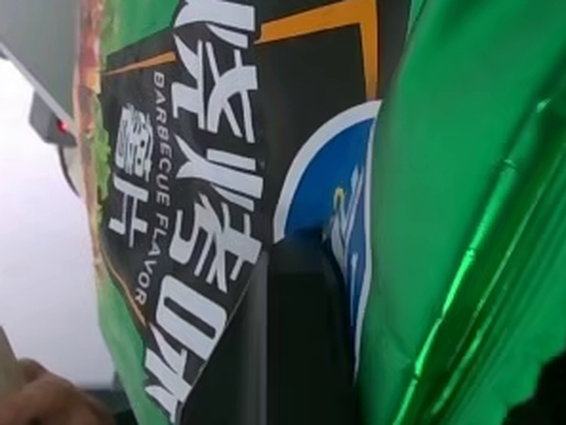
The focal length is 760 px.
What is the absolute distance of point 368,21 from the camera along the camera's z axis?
0.268ft

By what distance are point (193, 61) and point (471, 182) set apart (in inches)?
2.77

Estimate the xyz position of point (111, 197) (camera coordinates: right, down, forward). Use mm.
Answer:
(-34, -3, 148)

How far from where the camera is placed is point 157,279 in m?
0.13

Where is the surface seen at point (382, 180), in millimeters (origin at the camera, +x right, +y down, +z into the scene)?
(9, -3, 67)

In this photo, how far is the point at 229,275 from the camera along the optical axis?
0.369 ft

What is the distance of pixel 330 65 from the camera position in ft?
0.29

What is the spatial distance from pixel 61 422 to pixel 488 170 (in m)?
0.43

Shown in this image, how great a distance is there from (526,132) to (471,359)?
0.02m

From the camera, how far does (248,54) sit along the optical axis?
10.5 centimetres

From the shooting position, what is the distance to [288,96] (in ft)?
0.32

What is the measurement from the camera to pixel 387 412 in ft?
0.20

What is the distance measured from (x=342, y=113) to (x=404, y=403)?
0.124 feet

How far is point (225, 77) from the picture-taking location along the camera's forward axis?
4.35 inches

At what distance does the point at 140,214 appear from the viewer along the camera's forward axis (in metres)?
0.14

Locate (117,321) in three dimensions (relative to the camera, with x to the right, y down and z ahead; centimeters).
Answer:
(-3.3, 2.2, 14.9)

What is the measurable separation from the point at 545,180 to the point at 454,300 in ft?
0.04
